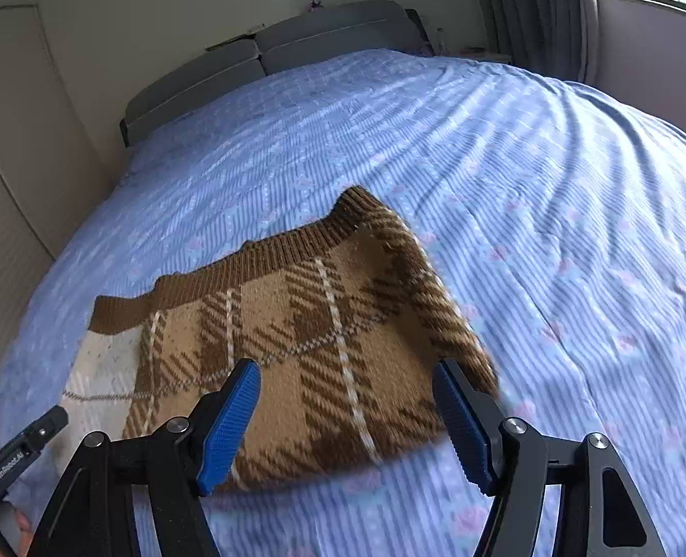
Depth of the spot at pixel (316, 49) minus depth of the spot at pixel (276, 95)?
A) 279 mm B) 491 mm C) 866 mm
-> A) 279 mm
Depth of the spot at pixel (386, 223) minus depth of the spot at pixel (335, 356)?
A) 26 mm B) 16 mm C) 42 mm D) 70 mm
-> C) 42 mm
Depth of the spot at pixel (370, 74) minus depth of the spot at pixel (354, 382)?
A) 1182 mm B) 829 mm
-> B) 829 mm
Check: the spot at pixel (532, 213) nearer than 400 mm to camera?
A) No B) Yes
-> B) Yes
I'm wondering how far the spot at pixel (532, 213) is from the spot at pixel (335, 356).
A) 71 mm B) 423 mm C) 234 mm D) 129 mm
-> C) 234 mm
